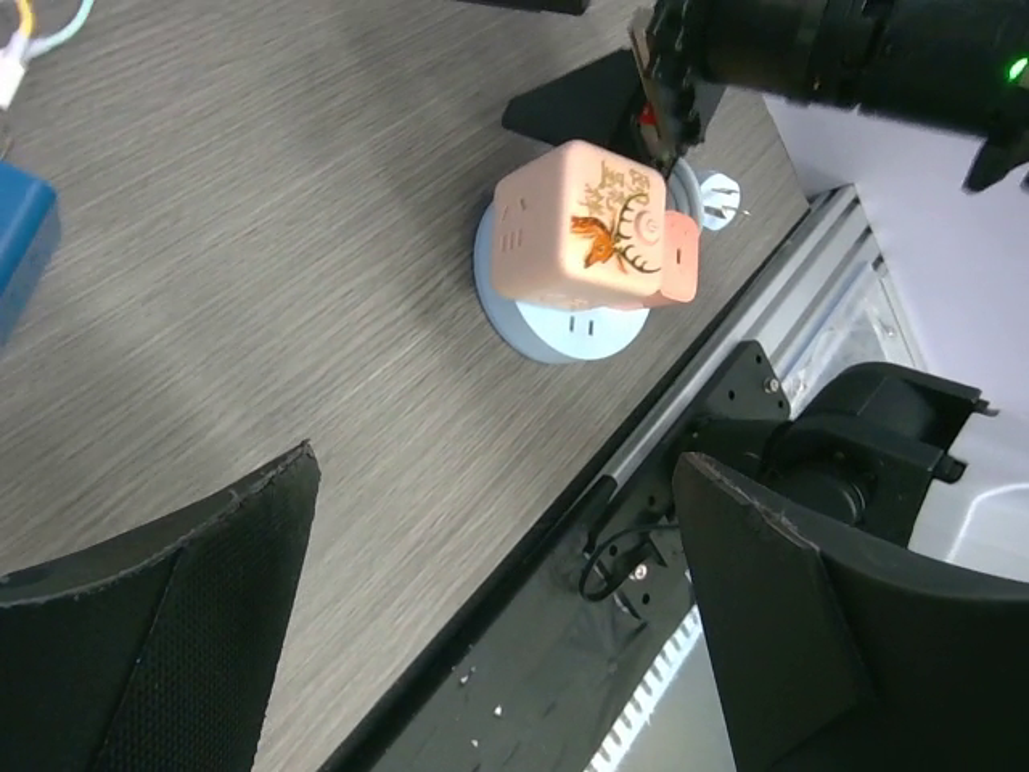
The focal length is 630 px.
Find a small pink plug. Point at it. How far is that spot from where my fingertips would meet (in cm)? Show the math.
Where the fingertips would meet: at (501, 467), depth: about 14.9 cm
Small pink plug: at (680, 261), depth: about 30.2 cm
Ahead = object depth - fingertip depth = 30.2 - 14.9 = 15.3 cm
Right of the fingertips: about 8.2 cm
Down from the fingertips: about -8.0 cm
Straight-line distance = sqrt(ahead^2 + right^2 + down^2) = sqrt(15.3^2 + 8.2^2 + (-8.0)^2) = 19.1 cm
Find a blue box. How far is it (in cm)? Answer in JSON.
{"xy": [20, 242], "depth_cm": 16.8}
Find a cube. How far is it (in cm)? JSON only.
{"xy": [582, 225], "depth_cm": 24.6}
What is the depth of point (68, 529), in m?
0.22
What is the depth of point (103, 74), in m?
0.23
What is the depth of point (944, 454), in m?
0.26
